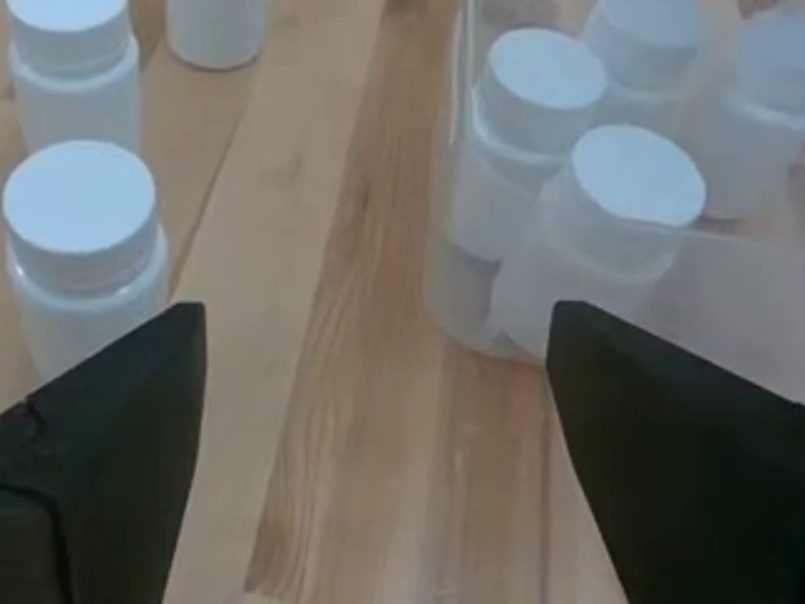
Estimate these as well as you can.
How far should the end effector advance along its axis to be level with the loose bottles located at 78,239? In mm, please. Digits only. 71
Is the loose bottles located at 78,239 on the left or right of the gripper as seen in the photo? left
